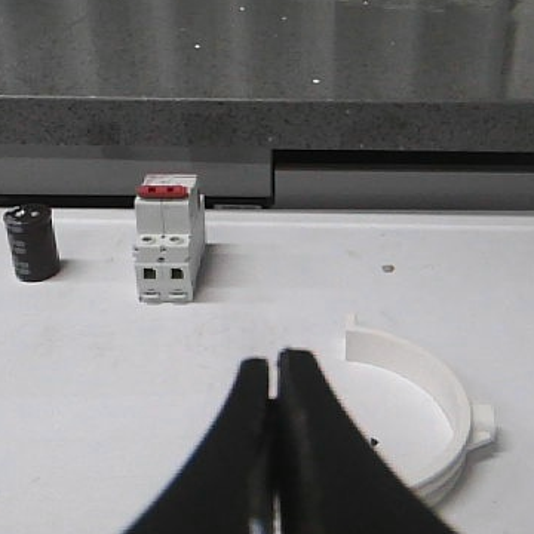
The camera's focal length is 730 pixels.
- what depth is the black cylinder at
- approximately 0.484 m
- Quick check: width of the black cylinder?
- approximately 0.028 m
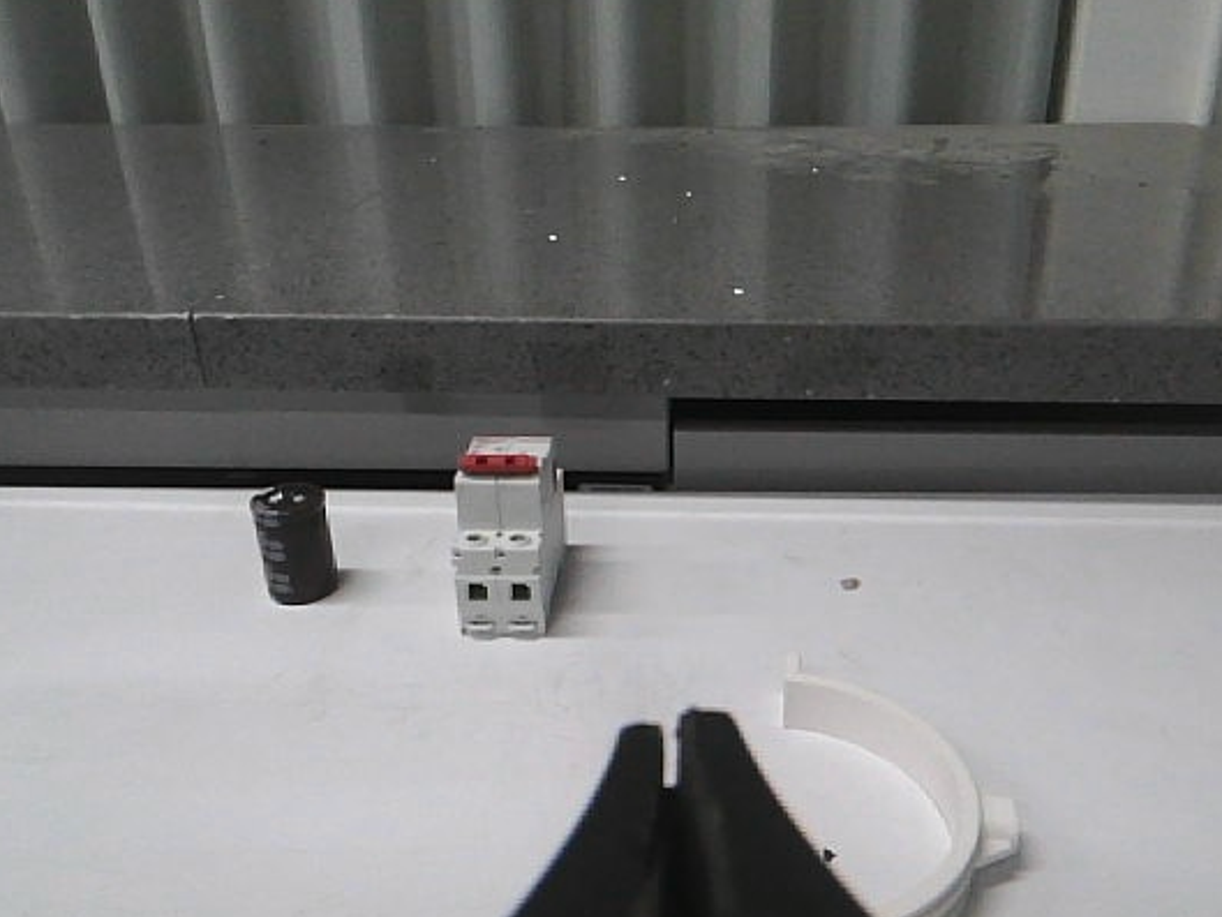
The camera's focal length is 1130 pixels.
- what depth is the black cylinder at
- approximately 0.478 m
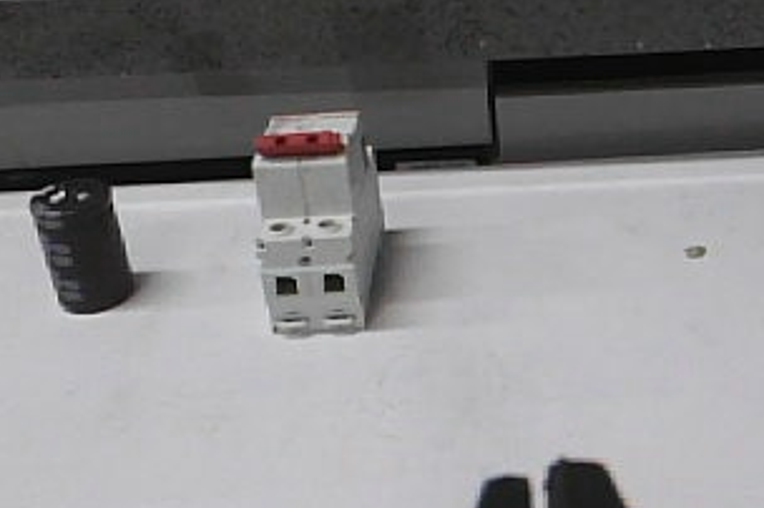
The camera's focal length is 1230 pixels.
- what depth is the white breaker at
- approximately 0.453 m
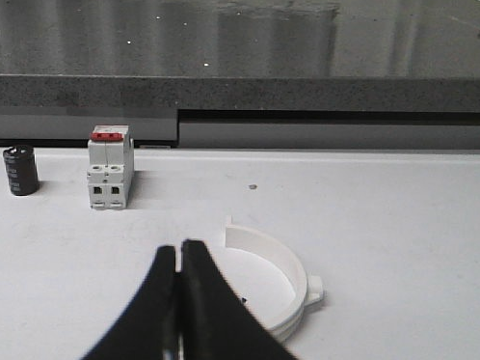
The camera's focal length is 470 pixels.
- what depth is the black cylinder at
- approximately 0.478 m
